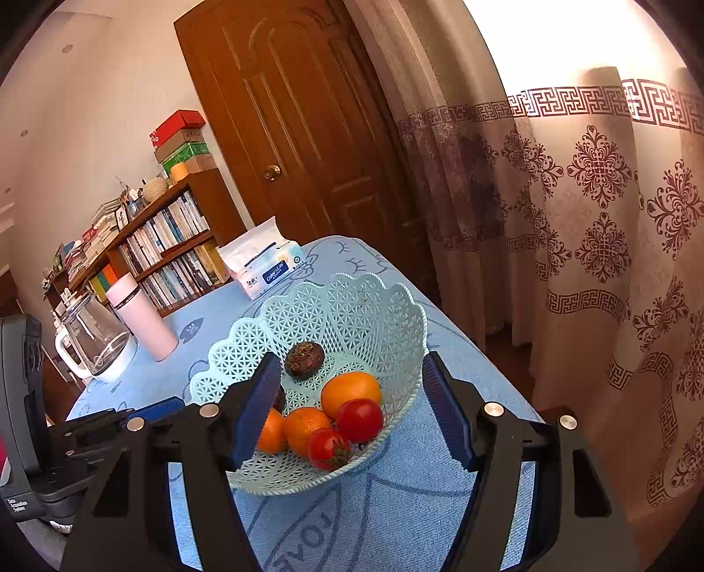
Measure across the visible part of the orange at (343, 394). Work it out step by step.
Physical span ≈ 4.2 cm
Edges: (320, 401), (378, 384)
Span in pixels = √((378 − 320)² + (401 − 384)²) = 60 px
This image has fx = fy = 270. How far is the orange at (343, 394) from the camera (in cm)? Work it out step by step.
Distance = focal length × physical span ÷ span in pixels = 270 × 4.2 ÷ 60 = 18.9 cm
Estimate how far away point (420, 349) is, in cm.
17.0
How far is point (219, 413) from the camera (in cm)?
7.1
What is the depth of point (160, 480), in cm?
5.0
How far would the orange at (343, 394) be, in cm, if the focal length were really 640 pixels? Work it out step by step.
Distance = focal length × physical span ÷ span in pixels = 640 × 4.2 ÷ 60 = 44.8 cm
